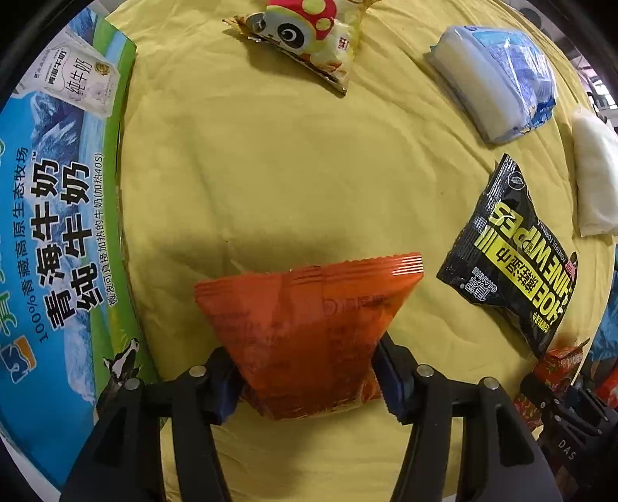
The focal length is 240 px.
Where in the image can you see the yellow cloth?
[270,174]

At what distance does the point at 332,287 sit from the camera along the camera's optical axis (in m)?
0.07

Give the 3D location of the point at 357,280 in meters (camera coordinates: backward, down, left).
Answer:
(-0.071, 0.006, -0.014)

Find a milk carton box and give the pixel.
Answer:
(58,232)

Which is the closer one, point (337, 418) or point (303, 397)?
point (303, 397)

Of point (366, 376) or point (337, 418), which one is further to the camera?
point (337, 418)

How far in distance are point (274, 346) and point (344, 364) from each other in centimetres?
2.7

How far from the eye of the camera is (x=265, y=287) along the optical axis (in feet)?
0.23

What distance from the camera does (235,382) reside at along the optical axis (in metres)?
0.08

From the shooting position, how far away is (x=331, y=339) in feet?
0.24

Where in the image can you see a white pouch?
[595, 178]

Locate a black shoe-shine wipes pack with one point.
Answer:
[513, 263]

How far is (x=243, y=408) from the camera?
103 millimetres

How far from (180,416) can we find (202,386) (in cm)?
1.6

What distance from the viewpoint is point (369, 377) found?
0.292ft

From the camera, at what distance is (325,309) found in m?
0.07

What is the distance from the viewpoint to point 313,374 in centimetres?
8.0

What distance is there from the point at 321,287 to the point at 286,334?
19mm

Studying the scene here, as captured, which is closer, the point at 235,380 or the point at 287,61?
the point at 235,380

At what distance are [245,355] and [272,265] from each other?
48 mm

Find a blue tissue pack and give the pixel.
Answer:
[498, 73]

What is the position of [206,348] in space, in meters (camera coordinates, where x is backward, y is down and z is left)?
(-0.106, 0.044, 0.053)

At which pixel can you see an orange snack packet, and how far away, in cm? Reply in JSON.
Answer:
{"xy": [309, 321], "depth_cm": 7.2}
